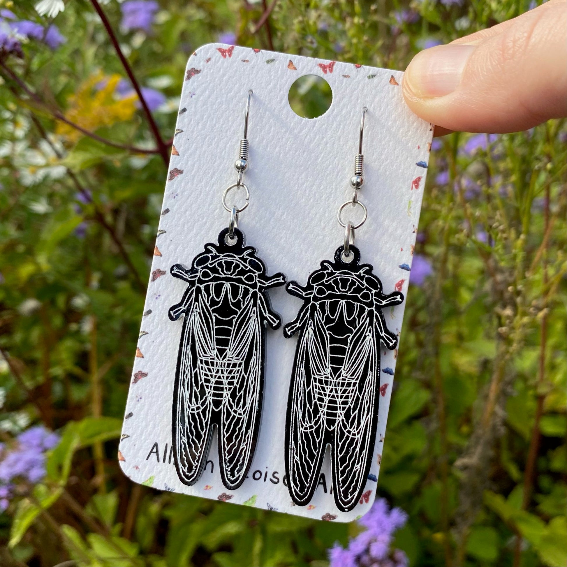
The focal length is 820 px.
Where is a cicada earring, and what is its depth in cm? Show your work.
Location: (337, 365)
Opposite edges: (337, 507), (363, 110)
Span in pixels = √((363 − 337)² + (507 − 110)²) = 398 px
True span ≈ 7.8 cm
Distance = focal length × true span ÷ span in pixels = 820 × 7.8 ÷ 398 = 16.1 cm
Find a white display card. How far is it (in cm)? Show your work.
Location: (278, 237)
Opposite edges: (207, 496), (319, 61)
Span in pixels = √((319 − 207)² + (496 − 61)²) = 449 px
True span ≈ 9.0 cm
Distance = focal length × true span ÷ span in pixels = 820 × 9.0 ÷ 449 = 16.4 cm
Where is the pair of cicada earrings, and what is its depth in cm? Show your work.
Location: (316, 363)
Opposite edges: (251, 91), (294, 502)
Span in pixels = √((294 − 251)² + (502 − 91)²) = 413 px
True span ≈ 8.1 cm
Distance = focal length × true span ÷ span in pixels = 820 × 8.1 ÷ 413 = 16.1 cm
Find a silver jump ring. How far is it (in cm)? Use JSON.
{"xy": [348, 238], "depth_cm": 16.4}
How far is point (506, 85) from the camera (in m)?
0.158
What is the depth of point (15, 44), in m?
0.186
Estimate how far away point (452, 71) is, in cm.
16.4
